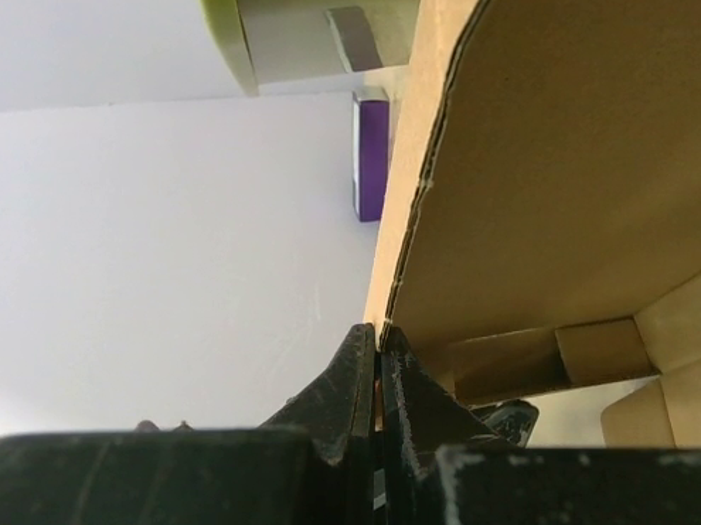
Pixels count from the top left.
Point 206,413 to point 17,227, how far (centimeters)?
Approx. 37.2 cm
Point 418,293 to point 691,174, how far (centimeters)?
Approx. 7.3 cm
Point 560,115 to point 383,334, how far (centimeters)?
Approx. 6.5 cm
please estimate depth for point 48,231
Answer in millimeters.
Approx. 801 mm
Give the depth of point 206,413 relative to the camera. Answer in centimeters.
Approx. 74.8 cm
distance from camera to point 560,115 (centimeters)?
Approx. 9.2 cm
